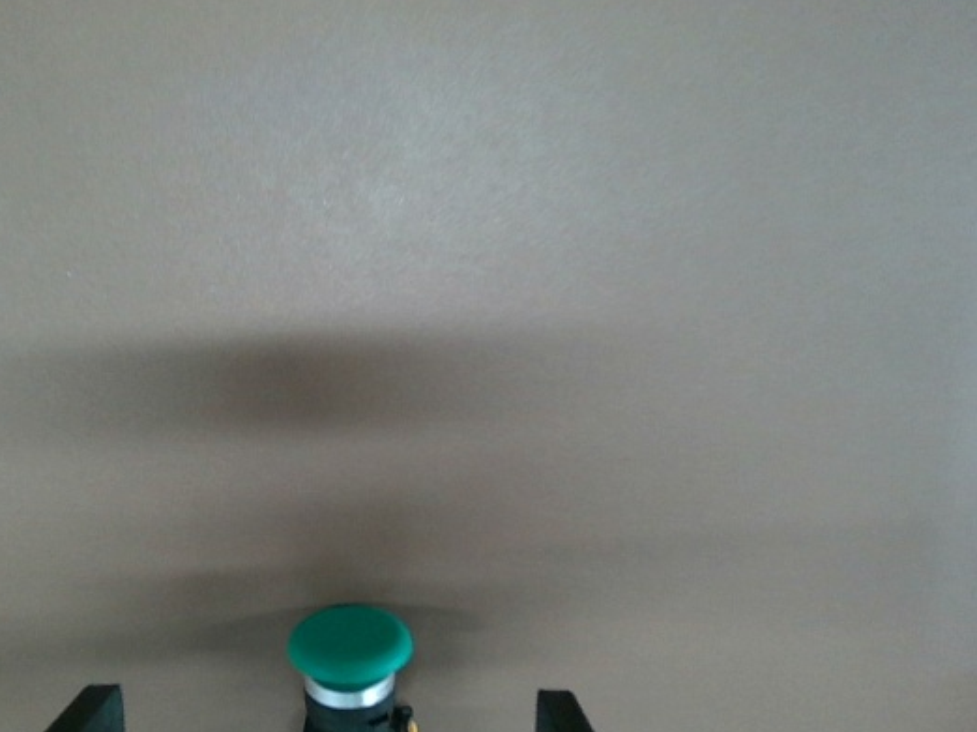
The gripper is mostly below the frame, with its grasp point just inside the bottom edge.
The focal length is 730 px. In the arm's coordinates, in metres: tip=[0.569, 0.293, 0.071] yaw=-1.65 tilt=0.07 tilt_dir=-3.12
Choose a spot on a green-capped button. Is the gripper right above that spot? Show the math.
Green-capped button: at (350, 644)
Spot straight below the gripper: (348, 580)
Gap right in the picture ≈ 0.001 m
Gap up in the picture ≈ -0.013 m
Picture right, in the arm's axes = (cos(yaw), sin(yaw)) = (cos(-1.65), sin(-1.65)) = (-0.079, -0.997)
Picture up, in the arm's axes = (-sin(yaw), cos(yaw)) = (0.997, -0.079)
Move = gap right * picture right + gap up * picture up = 0.001 * (-0.079, -0.997) + (-0.013) * (0.997, -0.079) = (-0.013, 0.000) m
Target = tip + move = (0.569, 0.293) + (-0.013, 0.000) = (0.556, 0.293) m
Distance to move = sqrt((-0.013)^2 + 0.000^2) = 0.013 m
Lined up (within 0.02 m)? 0.013 < 0.02, so yes
